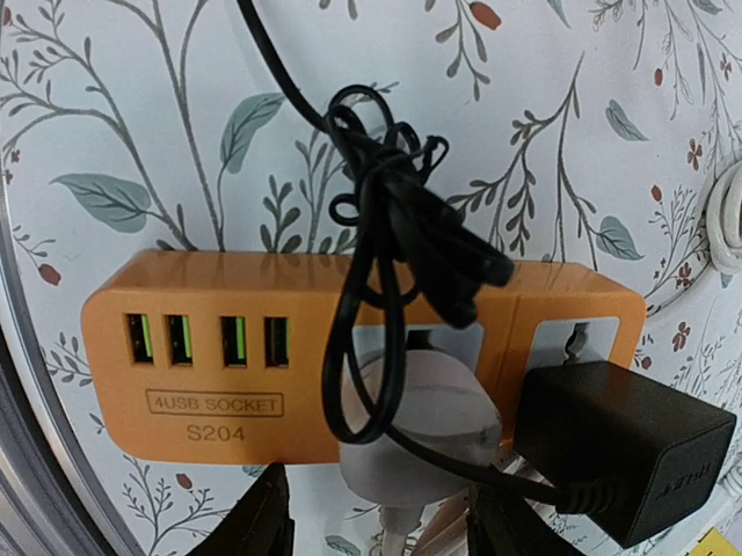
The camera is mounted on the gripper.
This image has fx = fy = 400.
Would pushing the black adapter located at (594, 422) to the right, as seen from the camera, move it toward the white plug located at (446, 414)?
No.
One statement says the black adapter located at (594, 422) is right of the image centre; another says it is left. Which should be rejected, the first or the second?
The second.
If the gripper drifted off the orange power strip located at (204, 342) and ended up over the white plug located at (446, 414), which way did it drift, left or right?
Right.
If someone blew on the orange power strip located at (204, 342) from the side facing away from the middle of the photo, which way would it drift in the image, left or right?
Right.
